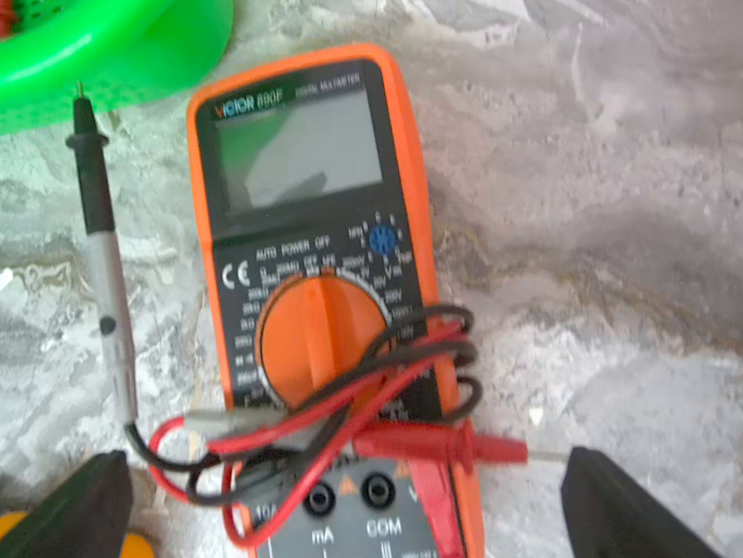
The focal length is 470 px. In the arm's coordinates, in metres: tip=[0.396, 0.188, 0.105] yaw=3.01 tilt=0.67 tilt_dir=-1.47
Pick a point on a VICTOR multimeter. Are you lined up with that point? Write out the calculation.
VICTOR multimeter: at (305, 140)
Where the gripper would land if it went straight down: (378, 431)
Gap right in the image ~ -0.025 m
Gap up in the image ~ 0.084 m
Image right, in the arm's axes = (cos(yaw), sin(yaw)) = (cos(3.01), sin(3.01)) = (-0.991, 0.131)
Image up, in the arm's axes = (-sin(yaw), cos(yaw)) = (-0.131, -0.991)
Move = gap right * image right + gap up * image up = -0.025 * (-0.991, 0.131) + 0.084 * (-0.131, -0.991) = (0.014, -0.087) m
Goal = tip + move = (0.396, 0.188) + (0.014, -0.087) = (0.410, 0.101) m
Length of the move = sqrt(0.014**2 + (-0.087)**2) = 0.088 m
Lined up (within 0.02 m)? 0.088 >= 0.02, so no
